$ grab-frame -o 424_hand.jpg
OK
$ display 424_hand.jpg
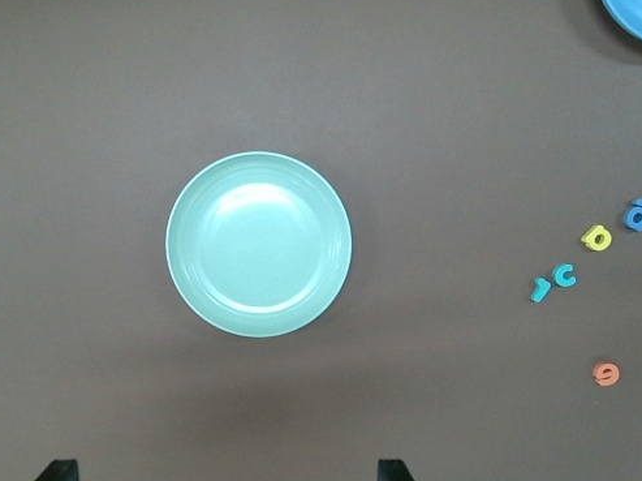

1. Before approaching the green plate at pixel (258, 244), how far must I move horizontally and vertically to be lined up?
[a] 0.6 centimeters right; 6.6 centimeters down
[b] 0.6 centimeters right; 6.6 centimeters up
b
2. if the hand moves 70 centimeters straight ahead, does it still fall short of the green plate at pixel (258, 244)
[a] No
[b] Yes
a
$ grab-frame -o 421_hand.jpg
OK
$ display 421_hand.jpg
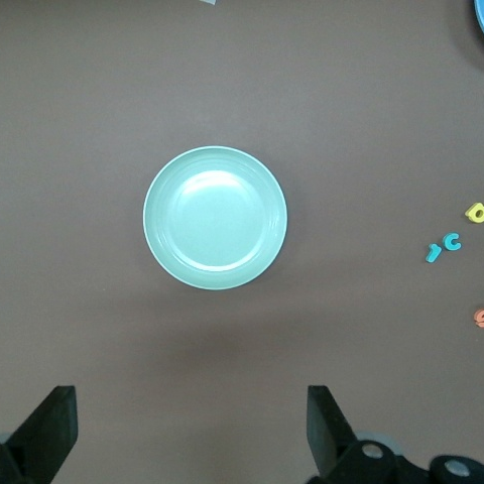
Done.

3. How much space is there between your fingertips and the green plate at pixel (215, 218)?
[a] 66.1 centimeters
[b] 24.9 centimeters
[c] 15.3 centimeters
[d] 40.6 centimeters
d
